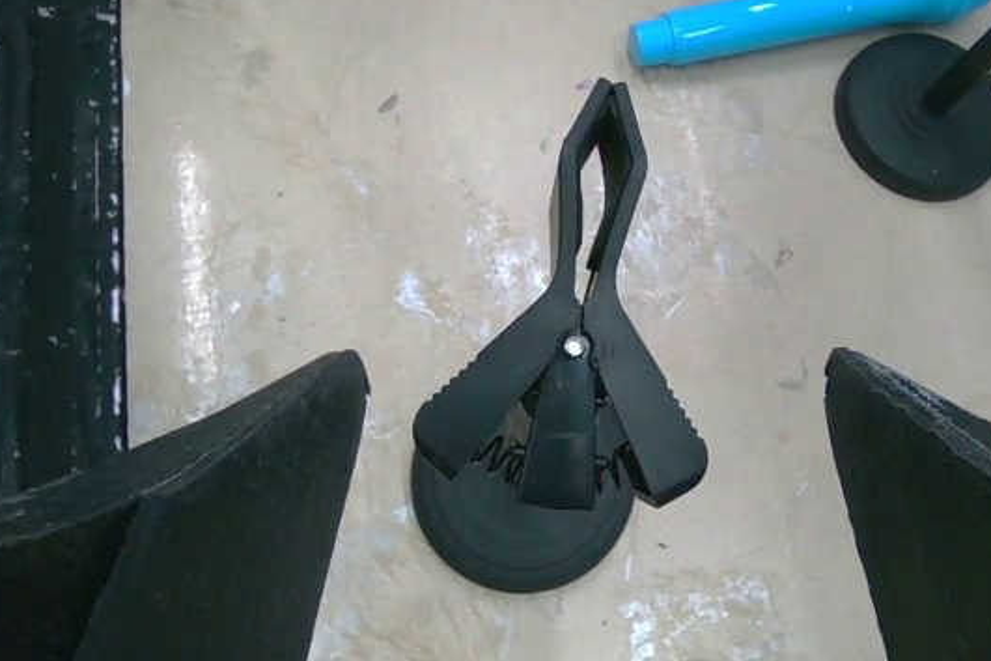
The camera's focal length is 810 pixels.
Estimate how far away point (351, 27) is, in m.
0.469
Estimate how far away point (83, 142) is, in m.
0.424
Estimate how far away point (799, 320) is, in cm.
44.7
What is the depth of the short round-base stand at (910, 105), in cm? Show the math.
Real size ≈ 10.6 cm
Edge pixels: (860, 55), (986, 181)
Size in the image = √((986 - 860)² + (181 - 55)²) = 178 px
Distance from the camera = focal length × real size / size in the image = 810 × 10.6 / 178 = 48.2 cm
